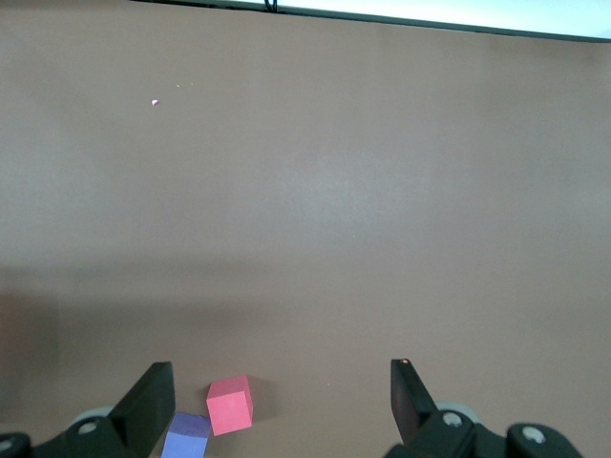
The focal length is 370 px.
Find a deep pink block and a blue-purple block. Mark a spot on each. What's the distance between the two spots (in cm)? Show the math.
Deep pink block: pixel (230, 401), depth: about 56.2 cm
Blue-purple block: pixel (189, 429), depth: about 57.5 cm
Gap in the image plane: about 8.5 cm
Depth gap = 57.5 - 56.2 = 1.3 cm
Straight-line distance = sqrt(gap in the image plane^2 + depth gap^2) = sqrt(8.5^2 + 1.3^2) = 8.6 cm
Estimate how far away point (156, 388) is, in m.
0.13
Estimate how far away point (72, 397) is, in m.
0.60
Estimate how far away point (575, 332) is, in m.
0.67
